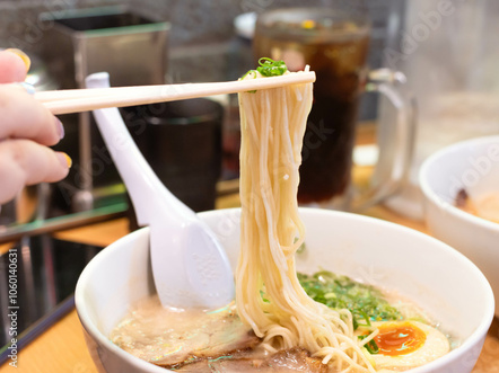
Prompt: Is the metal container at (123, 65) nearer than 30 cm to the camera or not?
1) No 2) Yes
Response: 1)

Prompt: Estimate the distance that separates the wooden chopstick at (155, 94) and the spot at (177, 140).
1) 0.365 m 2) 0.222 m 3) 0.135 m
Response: 2)

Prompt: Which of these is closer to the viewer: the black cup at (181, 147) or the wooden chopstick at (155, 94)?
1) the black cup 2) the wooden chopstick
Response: 2)

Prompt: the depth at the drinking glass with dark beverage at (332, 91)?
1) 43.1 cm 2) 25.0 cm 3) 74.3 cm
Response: 3)

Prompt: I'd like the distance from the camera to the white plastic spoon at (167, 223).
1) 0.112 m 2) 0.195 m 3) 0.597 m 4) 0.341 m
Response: 3)

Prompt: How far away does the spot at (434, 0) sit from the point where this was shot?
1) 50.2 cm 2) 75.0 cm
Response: 2)

